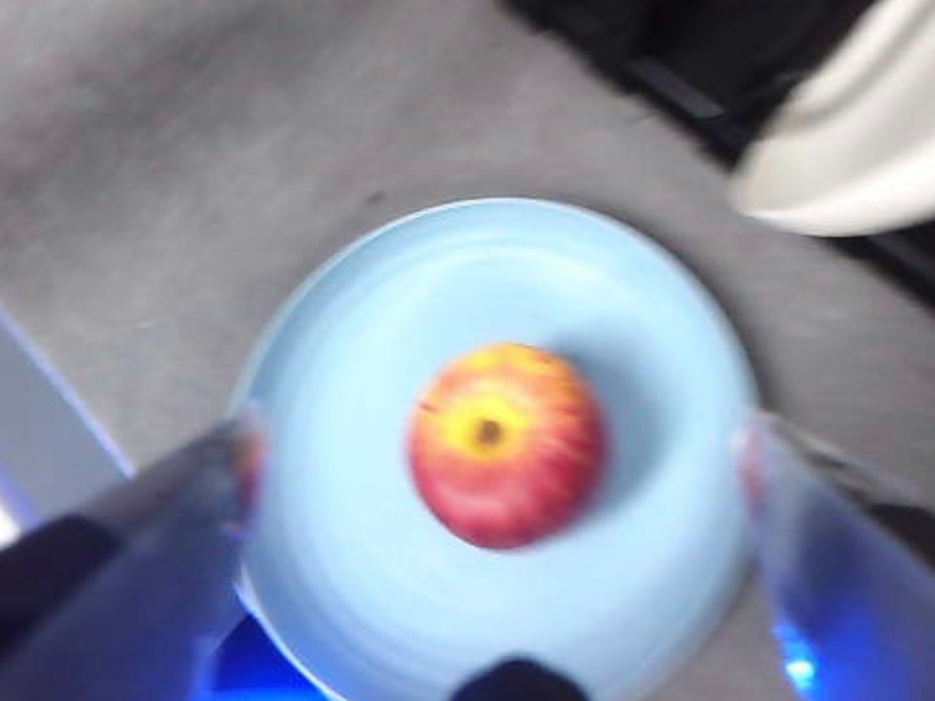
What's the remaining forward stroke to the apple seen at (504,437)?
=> approx. 12.7 centimetres
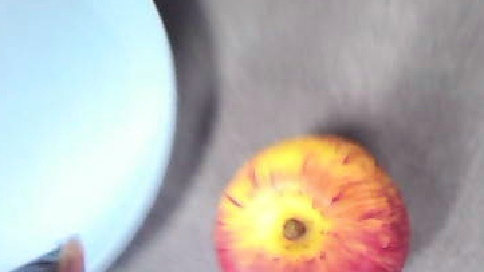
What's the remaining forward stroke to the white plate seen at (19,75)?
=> approx. 16.9 centimetres
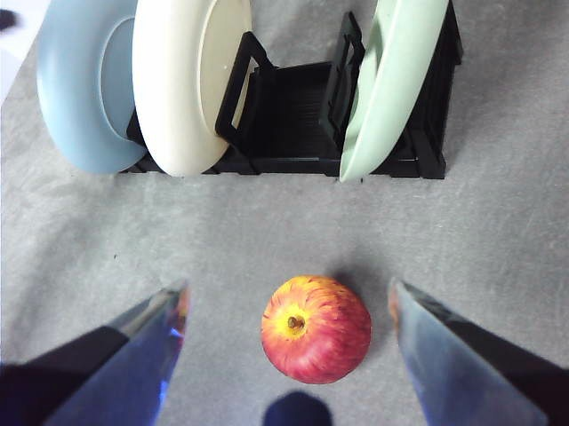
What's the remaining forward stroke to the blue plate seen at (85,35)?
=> approx. 27.2 centimetres
